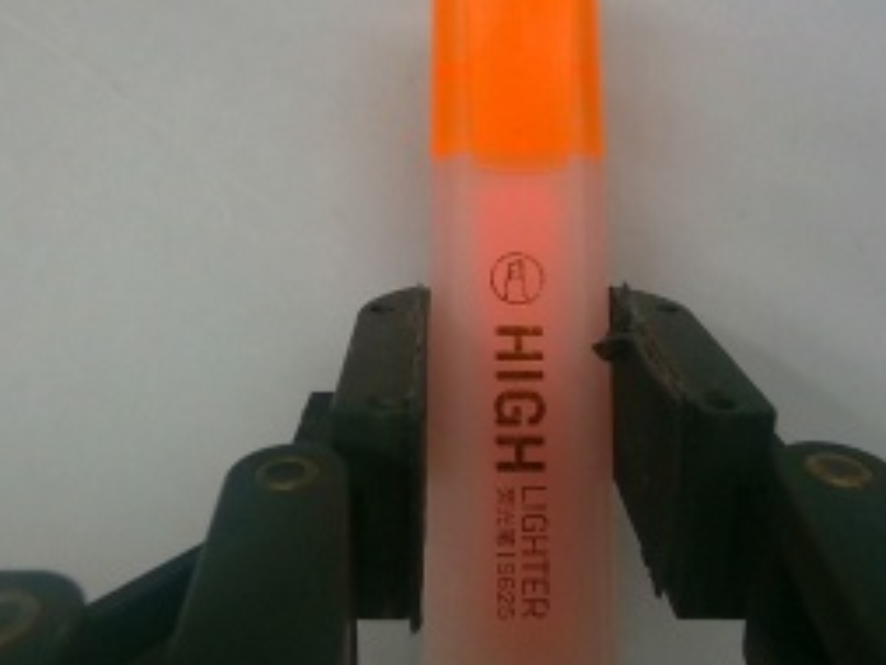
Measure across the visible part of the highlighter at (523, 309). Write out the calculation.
Real size ~ 2.1 cm
Edges: (432, 309), (604, 309)
Size in pixels = 604 - 432 = 172 px
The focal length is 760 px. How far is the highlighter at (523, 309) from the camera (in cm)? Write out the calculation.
Depth = focal length * real size / size in pixels = 760 * 2.1 / 172 = 9.3 cm
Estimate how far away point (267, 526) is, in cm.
6.3
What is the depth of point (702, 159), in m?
0.14
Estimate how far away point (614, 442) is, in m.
0.09
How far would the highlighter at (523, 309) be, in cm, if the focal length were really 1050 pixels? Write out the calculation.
Depth = focal length * real size / size in pixels = 1050 * 2.1 / 172 = 12.8 cm
